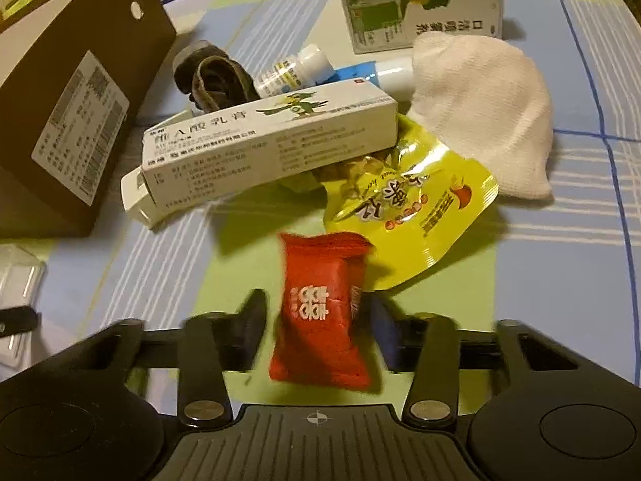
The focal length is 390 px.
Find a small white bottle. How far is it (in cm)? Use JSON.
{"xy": [292, 71], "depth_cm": 22.3}
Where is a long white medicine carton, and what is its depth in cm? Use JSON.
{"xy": [277, 139], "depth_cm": 17.3}
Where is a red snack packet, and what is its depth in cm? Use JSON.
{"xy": [321, 314], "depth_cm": 14.7}
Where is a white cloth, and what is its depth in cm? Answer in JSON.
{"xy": [488, 108], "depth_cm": 17.0}
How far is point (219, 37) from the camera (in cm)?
33.8
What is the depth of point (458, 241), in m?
0.177
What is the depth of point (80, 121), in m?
0.233
